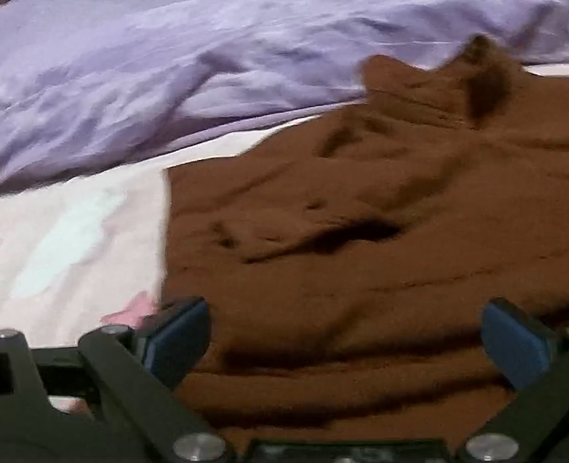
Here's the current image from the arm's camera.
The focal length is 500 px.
- How far is the spot at pixel (394,178) from where the picture was taken (mm)?
= 273
- How far is the spot at pixel (141,168) from me, looking through this camera (mm)?
= 473
- Tell me the distance from the camera to the spot at pixel (481,281). In mm, please.
= 198
- Depth to the spot at pixel (226,315), please. In mm, please.
= 214
